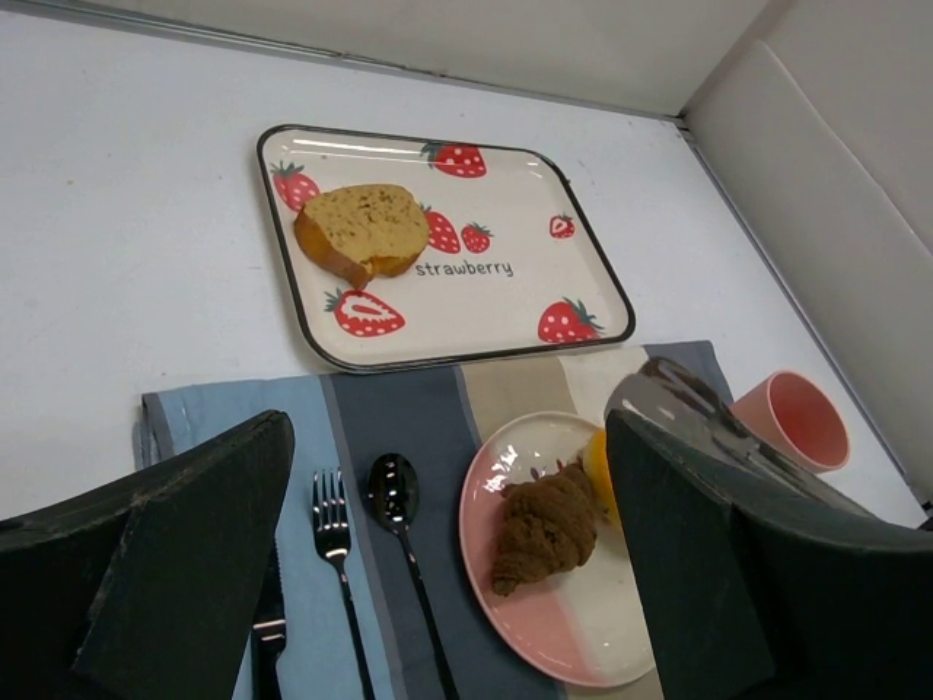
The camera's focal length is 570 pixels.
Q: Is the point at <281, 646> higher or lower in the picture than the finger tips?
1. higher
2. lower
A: 2. lower
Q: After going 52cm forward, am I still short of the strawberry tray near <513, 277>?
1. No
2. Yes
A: 1. No
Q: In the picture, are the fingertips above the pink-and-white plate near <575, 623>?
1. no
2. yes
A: 2. yes
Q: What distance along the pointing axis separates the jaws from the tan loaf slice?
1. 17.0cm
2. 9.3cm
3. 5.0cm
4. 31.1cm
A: 4. 31.1cm
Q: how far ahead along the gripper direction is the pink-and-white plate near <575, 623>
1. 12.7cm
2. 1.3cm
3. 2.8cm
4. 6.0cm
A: 3. 2.8cm
